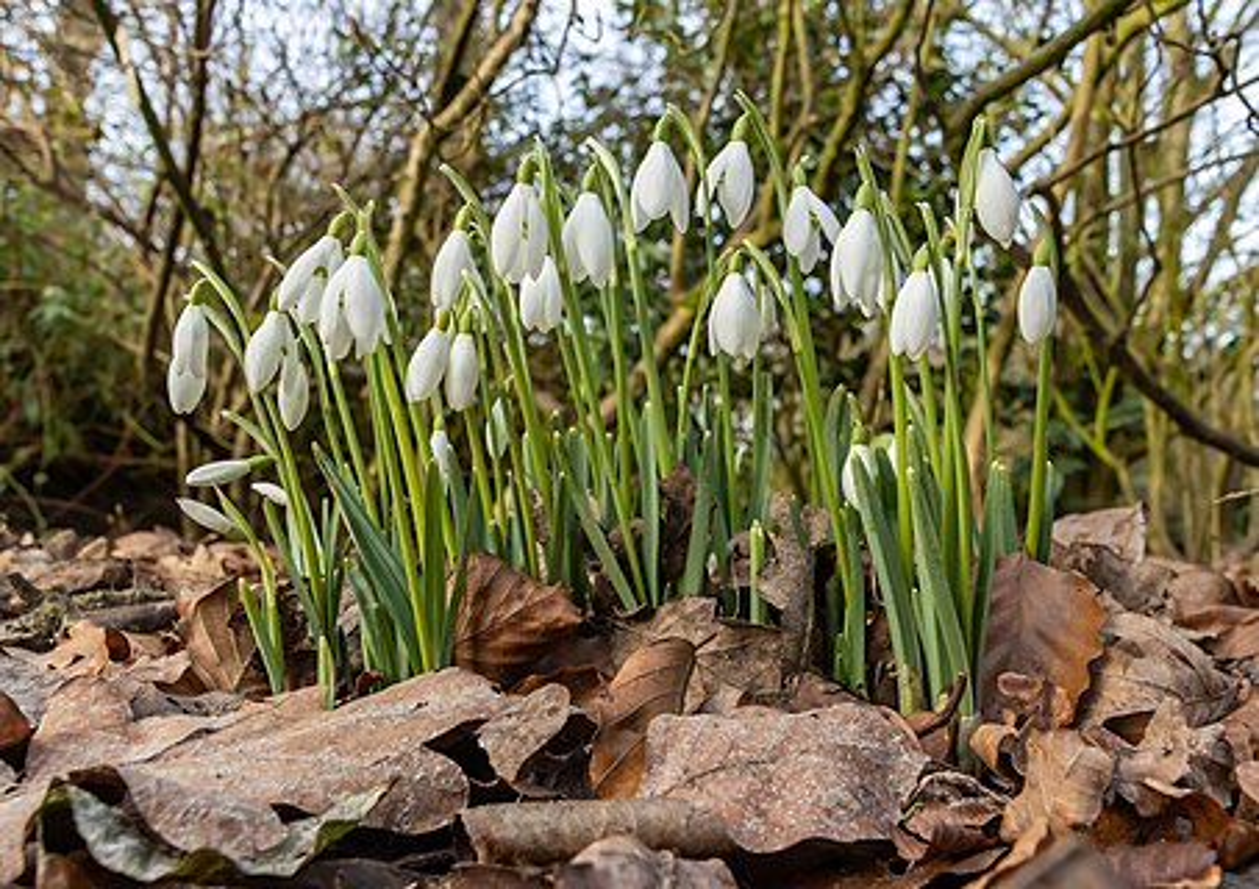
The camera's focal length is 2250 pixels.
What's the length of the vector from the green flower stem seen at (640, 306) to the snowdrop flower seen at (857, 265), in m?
0.068 m
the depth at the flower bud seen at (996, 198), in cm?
54.0 cm
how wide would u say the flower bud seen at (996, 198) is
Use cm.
1.1 cm
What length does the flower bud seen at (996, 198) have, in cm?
2.4 cm
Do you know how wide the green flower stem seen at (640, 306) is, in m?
0.003 m
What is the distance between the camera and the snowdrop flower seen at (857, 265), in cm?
53.6 cm
